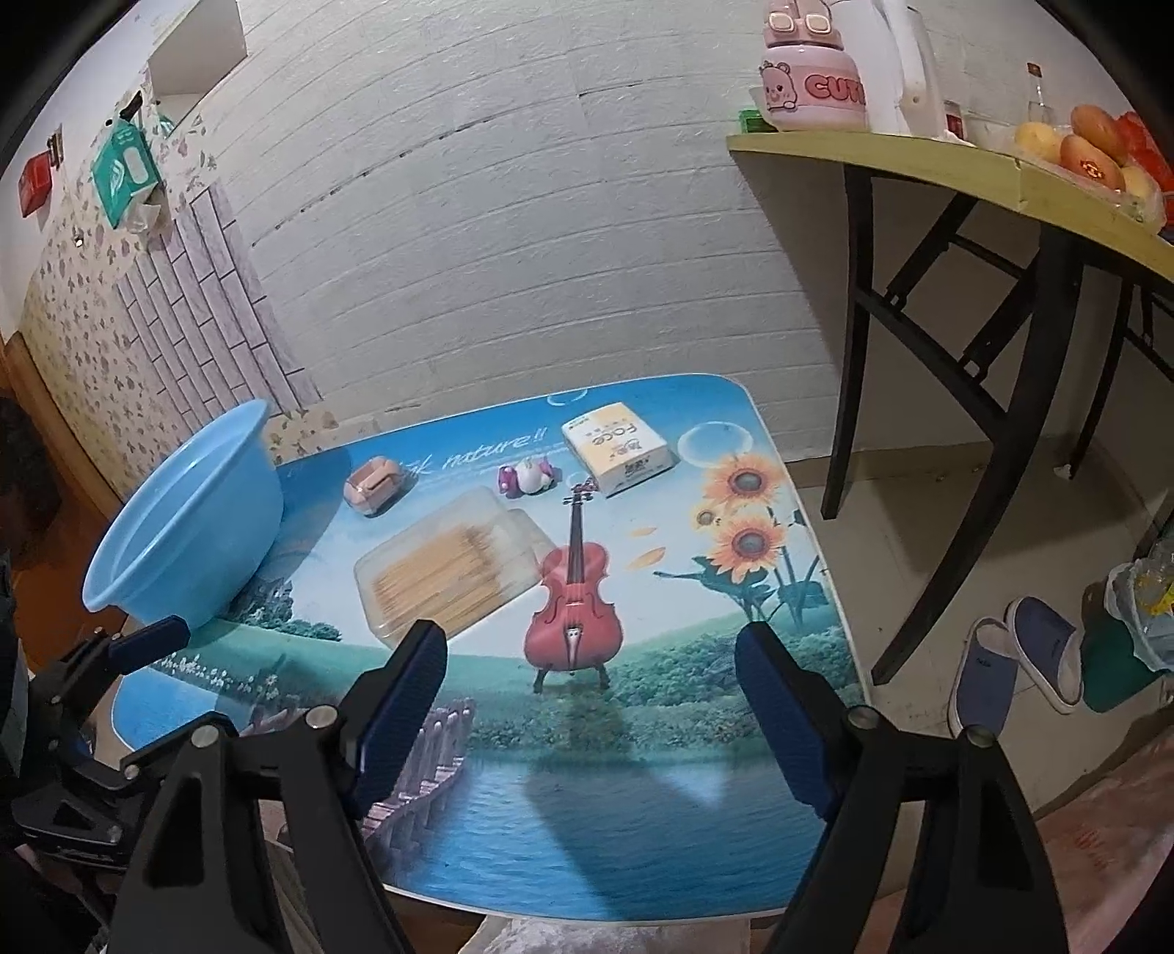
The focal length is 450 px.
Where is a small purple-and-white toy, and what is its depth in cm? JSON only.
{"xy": [527, 480], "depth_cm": 27.5}
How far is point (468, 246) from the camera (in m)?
0.645
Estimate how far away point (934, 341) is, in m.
0.383
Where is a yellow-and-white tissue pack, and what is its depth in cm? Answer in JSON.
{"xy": [618, 449], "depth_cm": 26.3}
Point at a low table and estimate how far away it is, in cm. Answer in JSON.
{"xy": [733, 843], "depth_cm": 11.8}
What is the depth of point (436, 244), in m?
0.640
